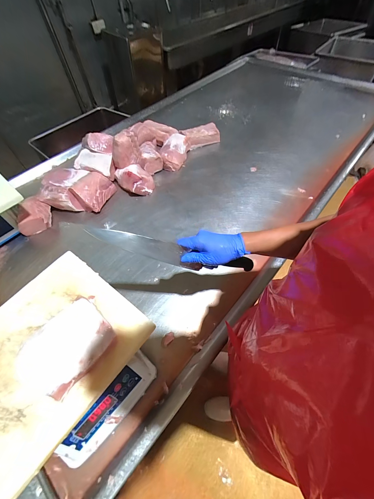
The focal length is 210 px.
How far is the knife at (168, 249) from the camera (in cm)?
46.6
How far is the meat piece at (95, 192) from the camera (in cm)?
87.3
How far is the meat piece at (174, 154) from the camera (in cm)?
101.3
